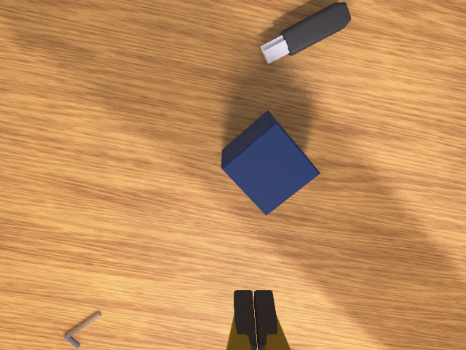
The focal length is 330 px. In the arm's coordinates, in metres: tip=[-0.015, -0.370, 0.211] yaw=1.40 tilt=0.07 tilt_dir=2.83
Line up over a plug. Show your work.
Plug: at (308, 31)
Spot straight below the gripper: (241, 192)
Offset right in the image ≈ 0.038 m
Offset up in the image ≈ 0.113 m
Image right, in the arm's axes = (cos(yaw), sin(yaw)) = (cos(1.40), sin(1.40)) = (0.170, 0.985)
Image up, in the arm's axes = (-sin(yaw), cos(yaw)) = (-0.985, 0.170)
Move = offset right × image right + offset up × image up = 0.038 × (0.170, 0.985) + 0.113 × (-0.985, 0.170) = (-0.105, 0.057) m
Goal = tip + move = (-0.015, -0.370) + (-0.105, 0.057) = (-0.120, -0.313) m
Distance to move = √((-0.105)² + 0.057²) = 0.119 m
Lined up already (within 0.02 m)? 0.119 ≥ 0.02, so no
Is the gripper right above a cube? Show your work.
Cube: at (267, 163)
Spot straight below the gripper: (241, 192)
Offset right in the image ≈ 0.014 m
Offset up in the image ≈ 0.038 m
Image right, in the arm's axes = (cos(yaw), sin(yaw)) = (cos(1.40), sin(1.40)) = (0.170, 0.985)
Image up, in the arm's axes = (-sin(yaw), cos(yaw)) = (-0.985, 0.170)
Move = offset right × image right + offset up × image up = 0.014 × (0.170, 0.985) + 0.038 × (-0.985, 0.170) = (-0.035, 0.020) m
Goal = tip + move = (-0.015, -0.370) + (-0.035, 0.020) = (-0.050, -0.350) m
Distance to move = √((-0.035)² + 0.020²) = 0.040 m
Lined up (within 0.02 m)? 0.040 ≥ 0.02, so no
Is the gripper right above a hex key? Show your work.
Hex key: at (78, 329)
Spot straight below the gripper: (241, 192)
Offset right in the image ≈ -0.141 m
Offset up in the image ≈ -0.128 m
Image right, in the arm's axes = (cos(yaw), sin(yaw)) = (cos(1.40), sin(1.40)) = (0.170, 0.985)
Image up, in the arm's axes = (-sin(yaw), cos(yaw)) = (-0.985, 0.170)
Move = offset right × image right + offset up × image up = -0.141 × (0.170, 0.985) + (-0.128) × (-0.985, 0.170) = (0.102, -0.161) m
Goal = tip + move = (-0.015, -0.370) + (0.102, -0.161) = (0.087, -0.531) m
Distance to move = √(0.102² + (-0.161)²) = 0.191 m
Lined up (within 0.02 m)? 0.191 ≥ 0.02, so no
